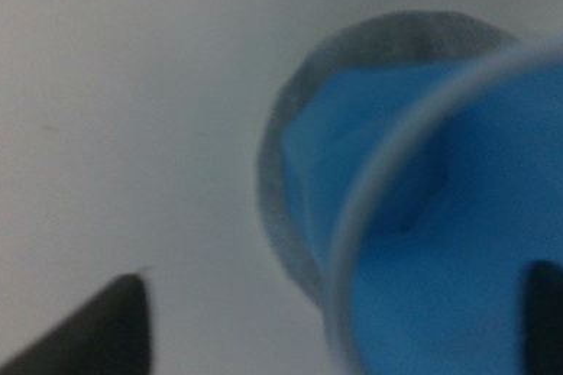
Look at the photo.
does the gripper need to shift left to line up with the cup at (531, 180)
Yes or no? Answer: No
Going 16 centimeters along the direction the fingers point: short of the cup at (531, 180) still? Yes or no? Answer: No
